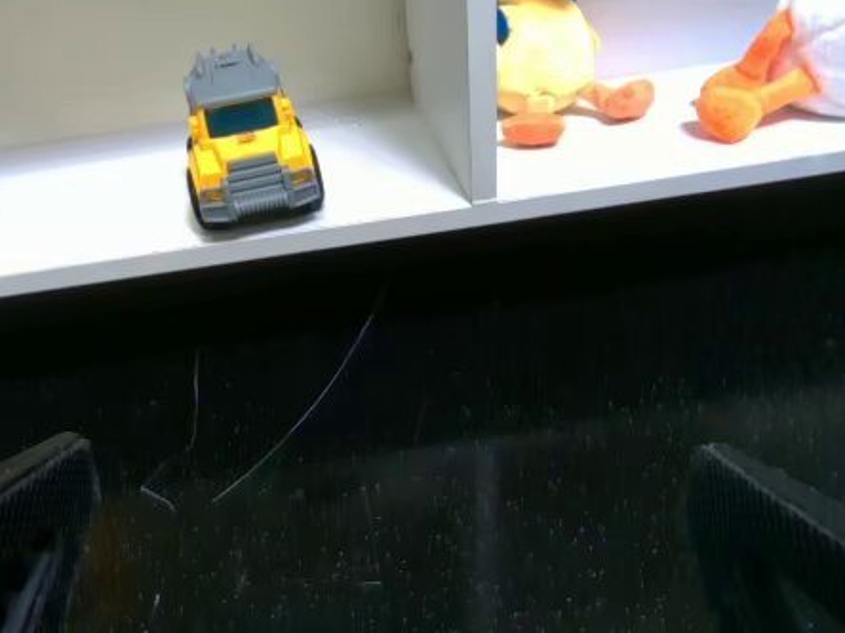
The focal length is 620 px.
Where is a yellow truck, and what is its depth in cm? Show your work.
Position in the image: (254, 160)
Edge pixels: (188, 146), (302, 124)
Apparent size = √((302 − 188)² + (146 − 124)²) = 116 px
True size ≈ 5.5 cm
Distance from the camera = focal length × true size ÷ apparent size = 620 × 5.5 ÷ 116 = 29.4 cm
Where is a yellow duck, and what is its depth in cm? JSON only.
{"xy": [549, 42], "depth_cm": 33.9}
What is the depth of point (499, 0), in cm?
34.1
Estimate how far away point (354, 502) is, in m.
0.283
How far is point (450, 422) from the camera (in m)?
0.319
